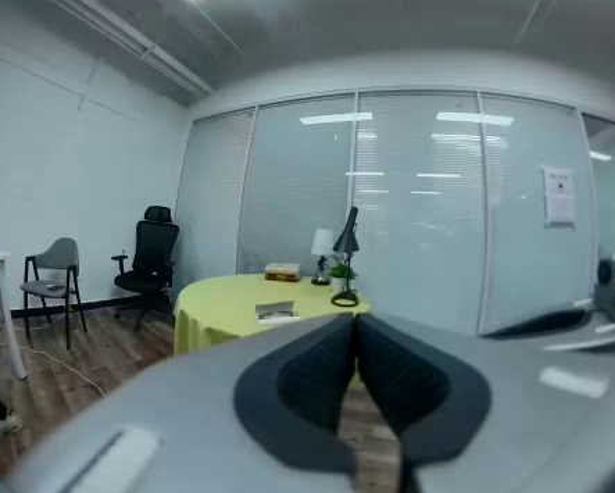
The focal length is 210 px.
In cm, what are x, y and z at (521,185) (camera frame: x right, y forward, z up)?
(163.7, 105.6, 41.1)

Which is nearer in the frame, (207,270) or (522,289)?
(522,289)

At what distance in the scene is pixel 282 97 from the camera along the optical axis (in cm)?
186.8

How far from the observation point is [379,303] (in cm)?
155.8

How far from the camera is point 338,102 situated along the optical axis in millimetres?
1651

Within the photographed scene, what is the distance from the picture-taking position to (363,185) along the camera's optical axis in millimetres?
1583

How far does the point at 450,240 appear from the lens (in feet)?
4.336

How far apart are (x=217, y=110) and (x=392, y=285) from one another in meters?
2.811

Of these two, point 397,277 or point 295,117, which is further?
point 295,117

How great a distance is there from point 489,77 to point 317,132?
5.725ft

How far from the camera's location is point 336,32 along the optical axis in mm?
1599

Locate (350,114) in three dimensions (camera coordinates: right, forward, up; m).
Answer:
(0.355, 1.607, 1.179)

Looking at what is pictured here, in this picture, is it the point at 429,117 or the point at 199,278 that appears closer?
the point at 429,117

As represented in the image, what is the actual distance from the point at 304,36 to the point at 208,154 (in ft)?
6.058

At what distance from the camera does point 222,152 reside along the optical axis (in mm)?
2221

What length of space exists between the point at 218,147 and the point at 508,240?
3.016 metres

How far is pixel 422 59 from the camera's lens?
1.280 meters

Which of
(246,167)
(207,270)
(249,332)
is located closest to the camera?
(249,332)

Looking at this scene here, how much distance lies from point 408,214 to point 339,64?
5.554 ft

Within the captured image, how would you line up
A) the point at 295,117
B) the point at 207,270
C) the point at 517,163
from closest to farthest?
1. the point at 517,163
2. the point at 295,117
3. the point at 207,270

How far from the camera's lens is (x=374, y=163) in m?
1.537

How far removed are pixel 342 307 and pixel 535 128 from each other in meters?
2.119

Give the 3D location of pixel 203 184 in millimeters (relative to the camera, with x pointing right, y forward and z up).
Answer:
(-1249, 2344, 694)
